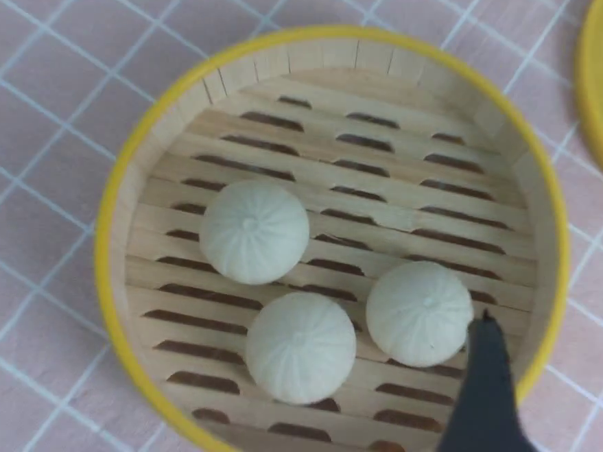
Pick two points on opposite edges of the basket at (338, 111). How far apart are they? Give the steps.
True size ≈ 21.8 cm
Edges: (96, 242), (565, 235)
Size in pixels = √((565 - 96)² + (242 - 235)²) = 469 px
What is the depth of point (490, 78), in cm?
38.5
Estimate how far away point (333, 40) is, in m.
0.321
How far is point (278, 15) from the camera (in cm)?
37.8
